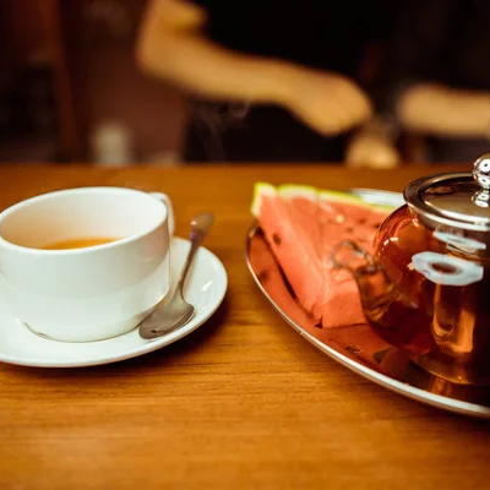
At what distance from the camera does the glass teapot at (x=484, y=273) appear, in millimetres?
473 mm.
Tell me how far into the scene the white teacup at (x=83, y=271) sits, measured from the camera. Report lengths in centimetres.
51.9 cm.
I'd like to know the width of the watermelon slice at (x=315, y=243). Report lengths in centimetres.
8.1 cm.
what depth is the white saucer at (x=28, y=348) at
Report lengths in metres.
0.538 m.
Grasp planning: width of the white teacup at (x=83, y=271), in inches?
3.7 in.
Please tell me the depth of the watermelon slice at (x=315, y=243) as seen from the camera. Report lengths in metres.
0.608 m.
